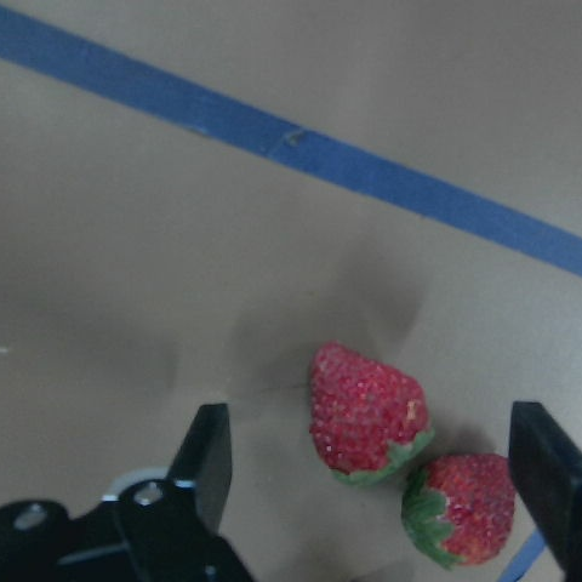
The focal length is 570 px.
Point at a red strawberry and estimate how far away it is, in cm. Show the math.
Position in the image: (371, 427)
Endpoints: (337, 477), (387, 365)
Apparent size = sqrt((387 - 337)^2 + (477 - 365)^2) = 123 px
True size ≈ 3.1 cm
Depth = focal length * true size / apparent size = 570 * 3.1 / 123 = 14.4 cm
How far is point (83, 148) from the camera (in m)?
0.125
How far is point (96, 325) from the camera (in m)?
0.143
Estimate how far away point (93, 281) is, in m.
0.138
